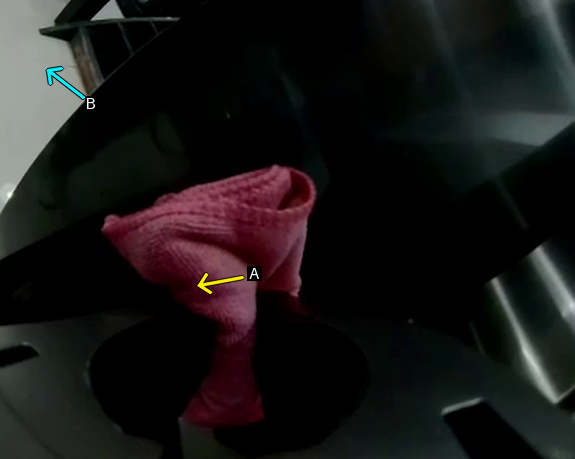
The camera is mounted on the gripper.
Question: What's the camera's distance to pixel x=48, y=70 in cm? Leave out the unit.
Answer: 44.3

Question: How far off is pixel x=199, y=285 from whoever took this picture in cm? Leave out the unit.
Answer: 7.8

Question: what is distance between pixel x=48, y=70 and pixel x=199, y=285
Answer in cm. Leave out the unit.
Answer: 148.6

